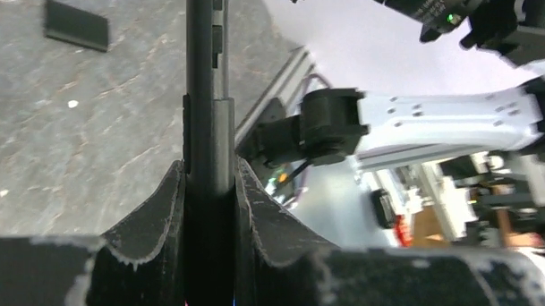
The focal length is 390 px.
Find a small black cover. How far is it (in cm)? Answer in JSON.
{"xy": [74, 27], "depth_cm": 36.6}
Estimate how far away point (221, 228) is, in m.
0.102
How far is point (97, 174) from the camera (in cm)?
35.0
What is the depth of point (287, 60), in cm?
72.5
